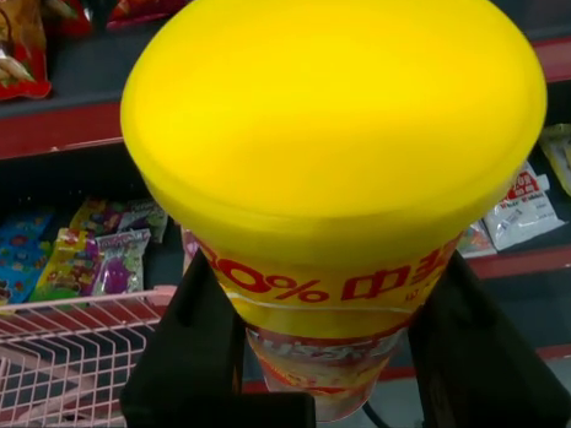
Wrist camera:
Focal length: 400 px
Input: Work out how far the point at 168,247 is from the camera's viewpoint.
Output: About 0.795 m.
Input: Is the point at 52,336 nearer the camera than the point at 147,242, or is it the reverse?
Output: The point at 52,336.
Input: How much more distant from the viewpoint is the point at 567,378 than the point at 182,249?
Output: About 0.199 m.
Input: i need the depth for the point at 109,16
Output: About 0.537 m.
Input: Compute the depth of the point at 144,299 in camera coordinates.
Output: About 0.498 m.
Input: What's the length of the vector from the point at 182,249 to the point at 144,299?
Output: About 0.295 m.
